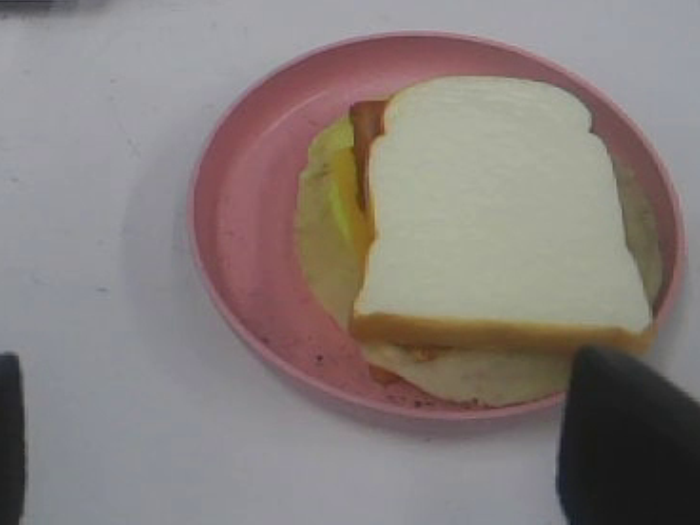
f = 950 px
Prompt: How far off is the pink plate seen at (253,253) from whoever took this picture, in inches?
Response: 16.9

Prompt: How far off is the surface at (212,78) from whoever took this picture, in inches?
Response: 19.6

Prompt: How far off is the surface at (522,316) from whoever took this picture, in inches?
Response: 14.2

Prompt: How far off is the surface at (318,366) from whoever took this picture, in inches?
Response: 15.7

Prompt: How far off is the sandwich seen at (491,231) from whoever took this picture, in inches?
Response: 14.9

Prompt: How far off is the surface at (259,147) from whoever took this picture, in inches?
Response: 17.9

